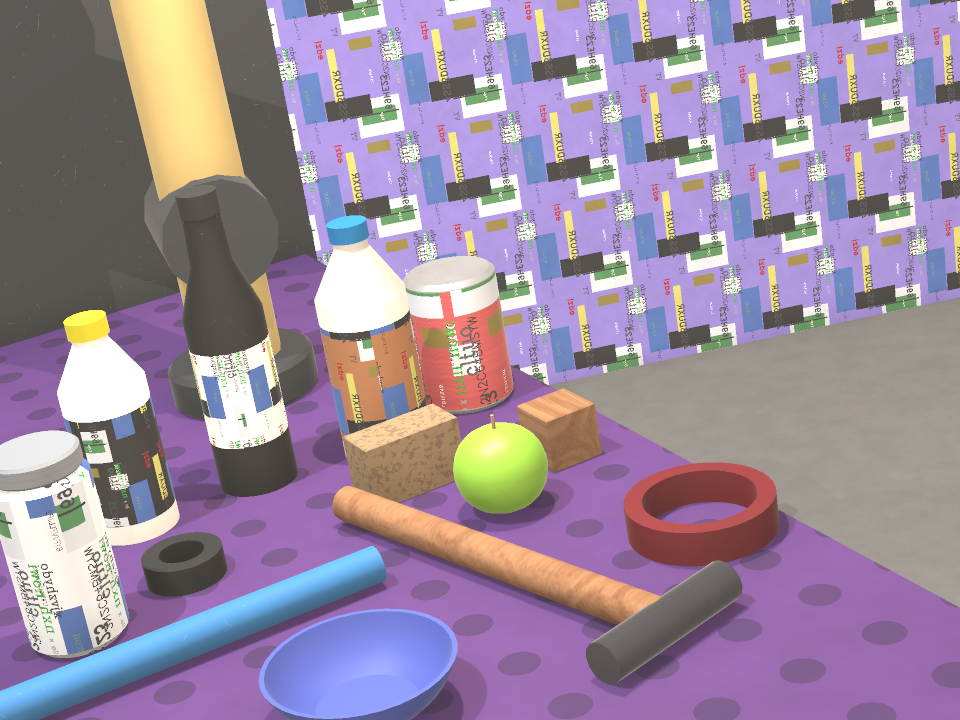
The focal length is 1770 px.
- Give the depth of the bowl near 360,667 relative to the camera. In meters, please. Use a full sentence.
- The bowl near 360,667 is at a depth of 1.06 m.
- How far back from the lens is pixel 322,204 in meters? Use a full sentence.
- The z-distance from the camera to pixel 322,204 is 3.66 m.
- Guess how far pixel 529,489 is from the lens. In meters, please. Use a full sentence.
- The camera is separated from pixel 529,489 by 1.21 m.
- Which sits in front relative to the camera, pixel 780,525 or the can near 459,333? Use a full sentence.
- Weighing pixel 780,525 against the can near 459,333 for camera distance, the nearer is pixel 780,525.
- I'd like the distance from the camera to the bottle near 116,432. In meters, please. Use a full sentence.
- The range from the camera to the bottle near 116,432 is 1.25 m.
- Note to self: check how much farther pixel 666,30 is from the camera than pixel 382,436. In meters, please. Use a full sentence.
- With pixel 382,436 set to zero depth, pixel 666,30 sits at 2.39 m.
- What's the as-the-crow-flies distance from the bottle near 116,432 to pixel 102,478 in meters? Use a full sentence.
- Going straight from the bottle near 116,432 to pixel 102,478 covers 0.04 m.
